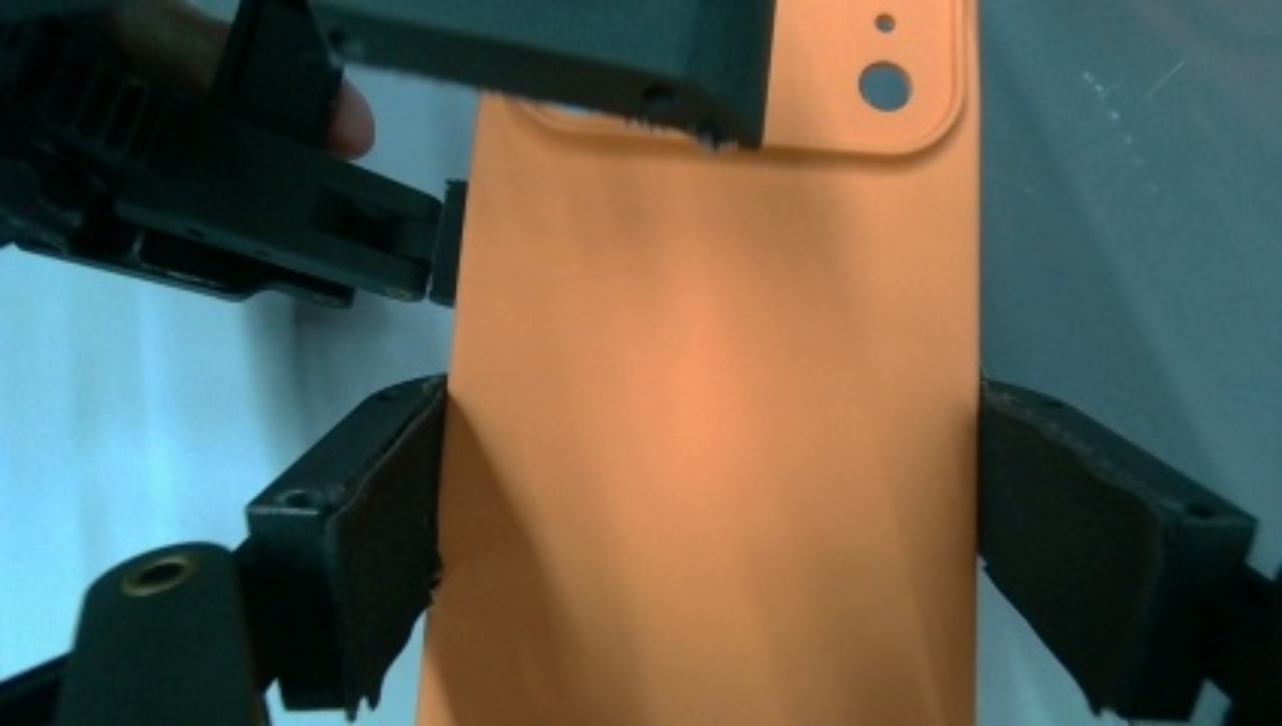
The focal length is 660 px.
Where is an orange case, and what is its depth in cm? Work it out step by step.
Position in the image: (709, 479)
Opposite edges: (455, 363), (975, 363)
Span in pixels = 975 - 455 = 520 px
Actual span ≈ 6.5 cm
Depth = focal length · actual span / span in pixels = 660 · 6.5 / 520 = 8.2 cm
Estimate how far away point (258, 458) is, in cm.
16.1
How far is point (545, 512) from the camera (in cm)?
8.0
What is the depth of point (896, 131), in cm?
8.2
